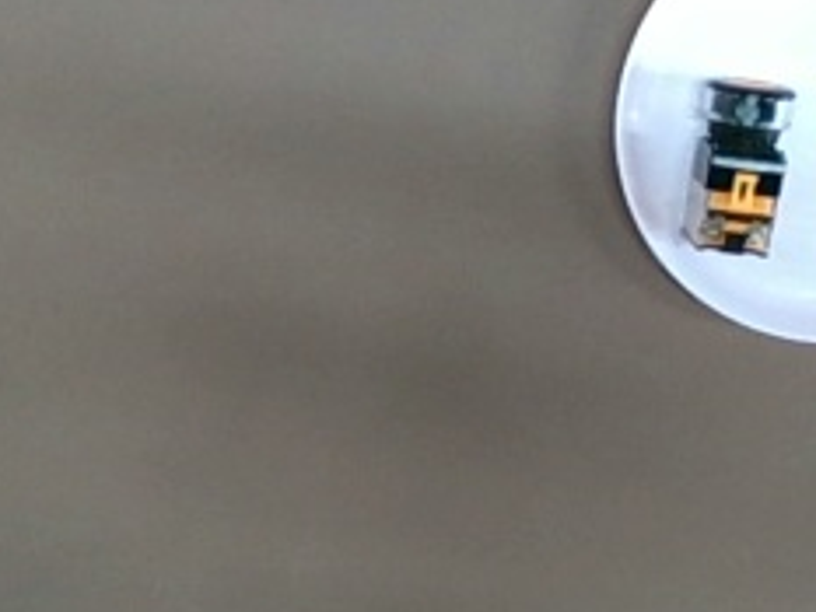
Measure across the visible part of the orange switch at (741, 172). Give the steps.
Physical size ≈ 6.6 cm
Edge pixels: (731, 254), (752, 87)
Size in the image = sqrt((752 - 731)^2 + (254 - 87)^2) = 168 px
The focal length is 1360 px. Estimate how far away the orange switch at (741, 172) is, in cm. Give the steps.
Depth = focal length * physical size / size in the image = 1360 * 6.6 / 168 = 53.4 cm
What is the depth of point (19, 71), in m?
0.567
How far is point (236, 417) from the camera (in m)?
0.600
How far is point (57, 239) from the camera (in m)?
0.584
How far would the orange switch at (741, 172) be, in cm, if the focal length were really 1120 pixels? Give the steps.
Depth = focal length * physical size / size in the image = 1120 * 6.6 / 168 = 44.0 cm
